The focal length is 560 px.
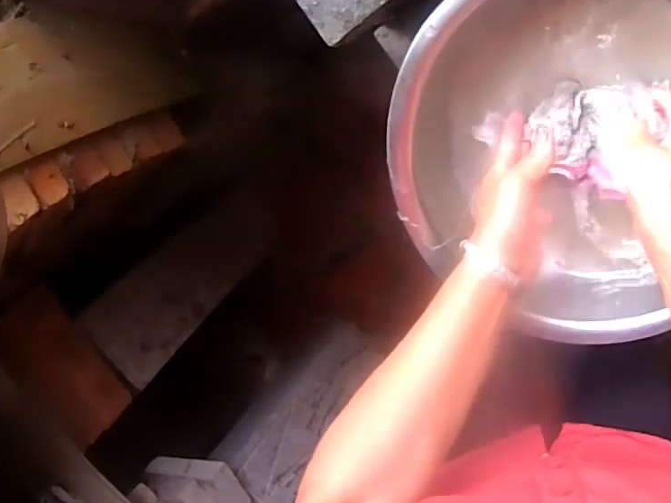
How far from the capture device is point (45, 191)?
50.3 centimetres

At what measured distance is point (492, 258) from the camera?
0.395 m

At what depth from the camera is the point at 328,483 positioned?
351 mm

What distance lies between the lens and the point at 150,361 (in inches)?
34.91

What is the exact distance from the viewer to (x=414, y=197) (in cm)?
46.5
